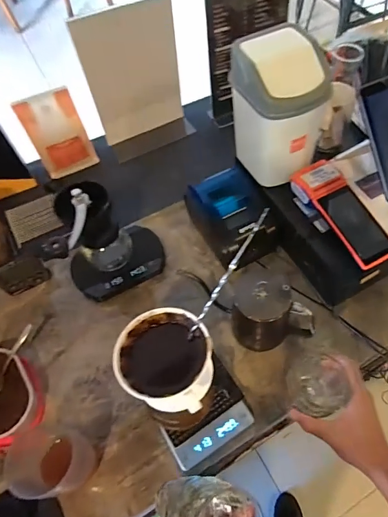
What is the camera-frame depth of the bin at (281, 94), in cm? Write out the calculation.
Opposite edges: (274, 26), (288, 181)
Real size across the view: about 27.3 cm
Apparent size = sqrt((288 - 274)^2 + (181 - 26)^2) = 156 px
Focal length: about 370 px
Depth = focal length * real size / apparent size = 370 * 27.3 / 156 = 64.8 cm
